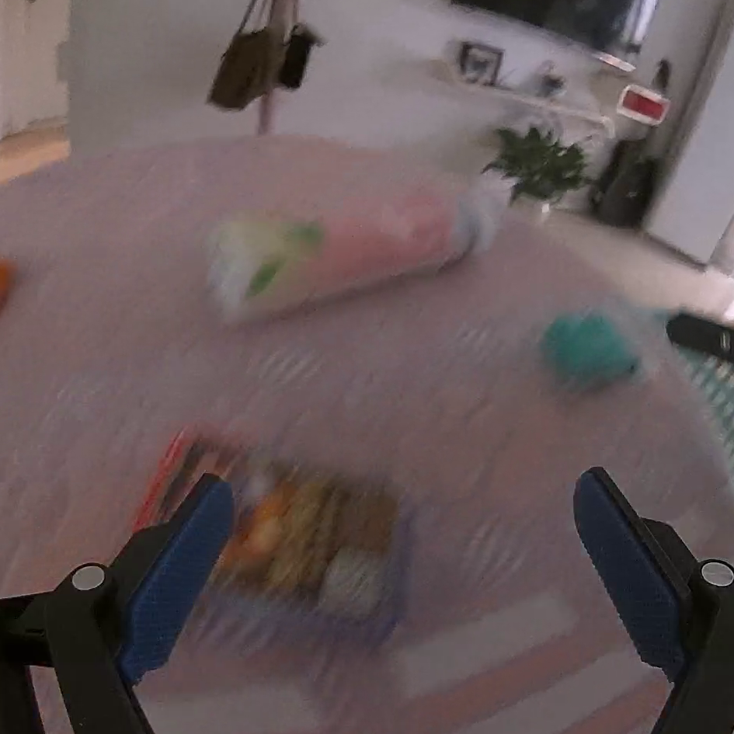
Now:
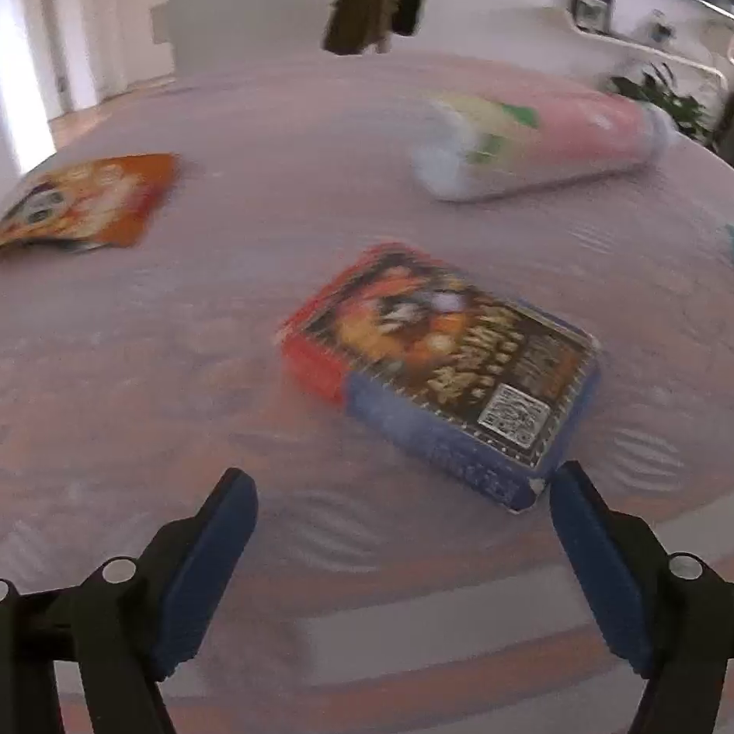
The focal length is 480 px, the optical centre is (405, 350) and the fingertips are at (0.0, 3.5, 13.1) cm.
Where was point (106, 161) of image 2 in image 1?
out of view
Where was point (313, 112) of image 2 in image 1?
[139, 209]
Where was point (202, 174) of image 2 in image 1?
[34, 283]
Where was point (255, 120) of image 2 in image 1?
[87, 218]
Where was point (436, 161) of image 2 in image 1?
[223, 284]
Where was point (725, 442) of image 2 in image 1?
[490, 561]
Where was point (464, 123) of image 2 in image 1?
[242, 249]
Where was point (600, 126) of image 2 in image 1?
[397, 236]
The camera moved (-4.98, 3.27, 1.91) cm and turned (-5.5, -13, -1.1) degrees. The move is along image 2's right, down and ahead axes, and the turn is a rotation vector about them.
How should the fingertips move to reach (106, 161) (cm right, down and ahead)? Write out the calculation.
Same point in image 1: out of view, so can't triangulate
Estimated depth: about 22.8 cm
Right of the camera: about -17.8 cm
Down from the camera: about -11.2 cm
Offset = (right, down, depth) - fingertips = (-17.8, -11.2, 22.8) - (0.0, 3.5, 13.1) = (-17.8, -14.7, 9.7) cm
Between the fingers? no
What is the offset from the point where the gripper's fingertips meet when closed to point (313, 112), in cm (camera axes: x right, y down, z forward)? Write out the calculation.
Same point in image 1: (139, 209)
Lens distortion: too large to triangulate
Estimated depth: about 28.6 cm
Right of the camera: about -6.1 cm
Down from the camera: about -15.8 cm
Offset = (right, down, depth) - fingertips = (-6.1, -15.8, 28.6) - (0.0, 3.5, 13.1) = (-6.1, -19.3, 15.5) cm
Between the fingers? no
